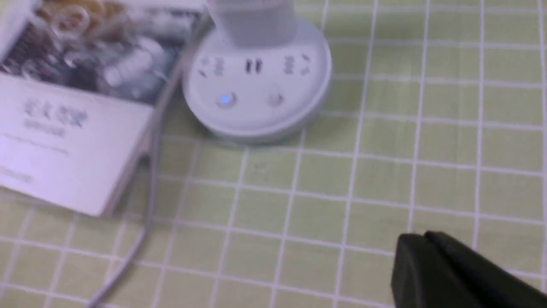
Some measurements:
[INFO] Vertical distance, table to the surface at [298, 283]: 0mm
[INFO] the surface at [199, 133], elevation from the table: 0mm
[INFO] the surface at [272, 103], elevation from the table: 33mm
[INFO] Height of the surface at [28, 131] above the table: 38mm
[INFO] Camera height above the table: 319mm
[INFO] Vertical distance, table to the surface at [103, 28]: 31mm
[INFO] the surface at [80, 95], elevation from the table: 37mm
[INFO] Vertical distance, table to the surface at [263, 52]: 30mm
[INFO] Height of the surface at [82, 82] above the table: 36mm
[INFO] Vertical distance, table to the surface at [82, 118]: 39mm
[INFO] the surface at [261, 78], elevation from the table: 31mm
